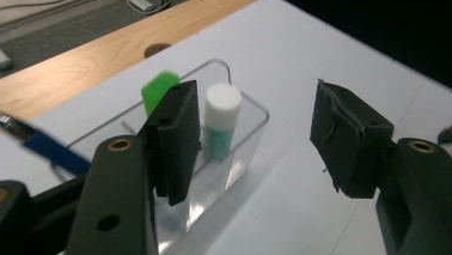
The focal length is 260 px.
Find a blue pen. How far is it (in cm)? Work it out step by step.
Position in the image: (46, 147)
Opposite edges: (33, 151), (44, 132)
Apparent span = sqrt((44 - 33)**2 + (151 - 132)**2) = 22 px
Physical span ~ 1.0 cm
Depth = focal length * physical span / apparent span = 260 * 1.0 / 22 = 11.8 cm
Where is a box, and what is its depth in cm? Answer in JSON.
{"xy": [249, 123], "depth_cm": 20.2}
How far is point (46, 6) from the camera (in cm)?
139.7
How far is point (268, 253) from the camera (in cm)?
21.7
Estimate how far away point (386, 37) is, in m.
0.977
